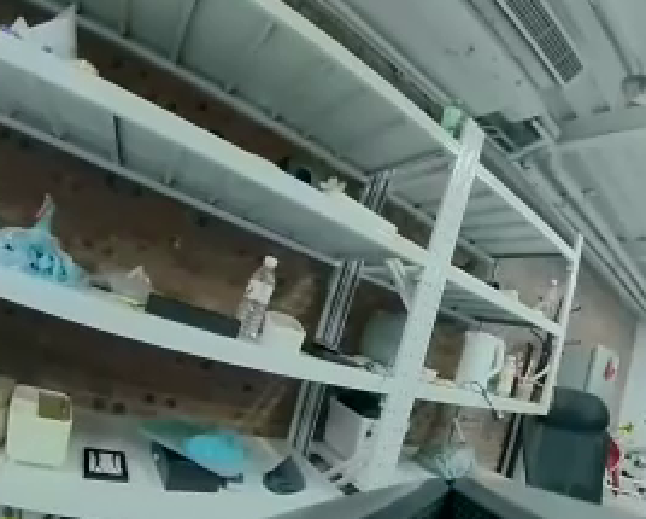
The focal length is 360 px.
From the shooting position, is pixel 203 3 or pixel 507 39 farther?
pixel 507 39

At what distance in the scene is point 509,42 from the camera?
1406 millimetres

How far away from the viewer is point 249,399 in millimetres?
1472

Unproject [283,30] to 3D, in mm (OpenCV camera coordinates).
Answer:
(-138, -635, 972)

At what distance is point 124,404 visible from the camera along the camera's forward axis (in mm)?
1273

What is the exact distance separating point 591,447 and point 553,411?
280mm

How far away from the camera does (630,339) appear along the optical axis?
3394 millimetres

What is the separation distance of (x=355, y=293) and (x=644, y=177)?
2.256 metres

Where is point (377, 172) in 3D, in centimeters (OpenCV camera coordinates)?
(23.1, -39.1, 161.2)

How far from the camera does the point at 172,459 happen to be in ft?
2.813

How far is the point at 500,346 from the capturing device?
1417 mm

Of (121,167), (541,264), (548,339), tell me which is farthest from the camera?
(541,264)

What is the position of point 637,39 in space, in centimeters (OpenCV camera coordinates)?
(140.1, -112.6, 118.5)

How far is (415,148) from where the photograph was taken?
129.8cm

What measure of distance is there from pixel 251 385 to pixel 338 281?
0.562 m

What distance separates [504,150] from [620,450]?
7.438ft

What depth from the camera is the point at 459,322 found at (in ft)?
6.526

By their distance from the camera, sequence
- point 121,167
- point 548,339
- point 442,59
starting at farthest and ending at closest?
point 548,339, point 442,59, point 121,167

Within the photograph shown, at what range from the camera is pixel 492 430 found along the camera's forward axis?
2.103 meters

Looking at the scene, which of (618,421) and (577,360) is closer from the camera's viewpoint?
(577,360)

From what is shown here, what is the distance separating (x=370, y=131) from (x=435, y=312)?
702 millimetres

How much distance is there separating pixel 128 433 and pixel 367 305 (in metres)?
1.080

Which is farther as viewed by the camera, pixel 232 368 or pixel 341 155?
pixel 341 155
